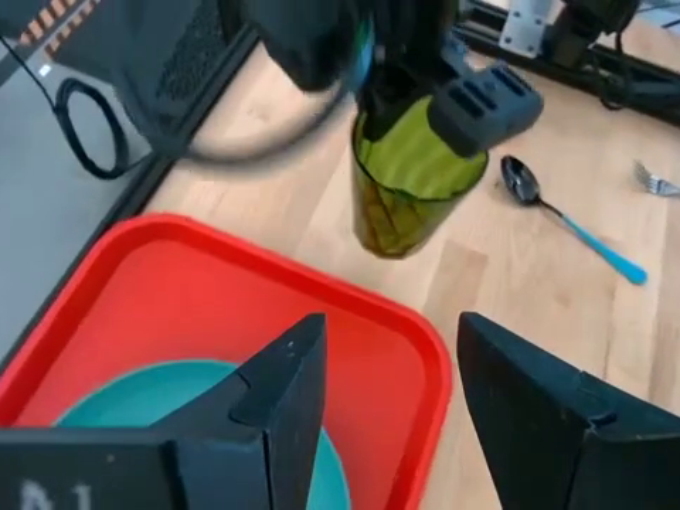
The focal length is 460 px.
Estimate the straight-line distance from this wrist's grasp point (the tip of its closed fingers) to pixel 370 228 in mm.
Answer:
248

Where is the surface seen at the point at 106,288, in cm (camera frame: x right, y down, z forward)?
(-21.5, 3.1, 42.7)

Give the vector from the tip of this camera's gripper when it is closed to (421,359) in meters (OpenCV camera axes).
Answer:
(0.062, 0.077, 0.314)

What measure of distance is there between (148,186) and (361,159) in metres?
0.246

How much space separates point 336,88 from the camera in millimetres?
225

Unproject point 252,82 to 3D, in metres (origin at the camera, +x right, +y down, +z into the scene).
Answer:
(-0.101, -0.200, 0.536)

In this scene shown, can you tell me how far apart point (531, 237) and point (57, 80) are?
5.188 feet

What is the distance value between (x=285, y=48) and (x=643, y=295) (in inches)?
17.75

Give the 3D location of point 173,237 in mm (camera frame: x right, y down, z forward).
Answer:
(-161, -17, 448)

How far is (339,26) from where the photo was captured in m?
0.199

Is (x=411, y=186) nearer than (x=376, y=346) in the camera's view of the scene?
Yes

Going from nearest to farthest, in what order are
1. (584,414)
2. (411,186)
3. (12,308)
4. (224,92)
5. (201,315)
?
(584,414) < (411,186) < (201,315) < (224,92) < (12,308)

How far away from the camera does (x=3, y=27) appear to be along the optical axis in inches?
60.74

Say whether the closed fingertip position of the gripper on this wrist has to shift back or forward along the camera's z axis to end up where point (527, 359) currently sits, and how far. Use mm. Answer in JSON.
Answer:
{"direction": "back", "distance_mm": 31}

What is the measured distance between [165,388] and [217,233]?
0.149m

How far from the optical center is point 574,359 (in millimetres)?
438

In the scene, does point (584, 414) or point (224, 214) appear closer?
point (584, 414)

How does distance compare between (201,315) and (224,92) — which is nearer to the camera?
(201,315)

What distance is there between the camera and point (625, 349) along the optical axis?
0.446 meters

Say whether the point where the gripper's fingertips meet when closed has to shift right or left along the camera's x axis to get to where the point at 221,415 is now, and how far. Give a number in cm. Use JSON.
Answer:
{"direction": "left", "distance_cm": 2.9}

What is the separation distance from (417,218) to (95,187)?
1315 mm

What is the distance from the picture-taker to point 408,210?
0.301 metres

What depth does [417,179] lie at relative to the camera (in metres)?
0.347

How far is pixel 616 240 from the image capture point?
493 mm

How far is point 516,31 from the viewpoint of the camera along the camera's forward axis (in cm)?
57.5

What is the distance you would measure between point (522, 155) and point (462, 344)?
48.3cm

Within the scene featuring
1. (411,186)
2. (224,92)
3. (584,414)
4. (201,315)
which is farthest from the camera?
(224,92)
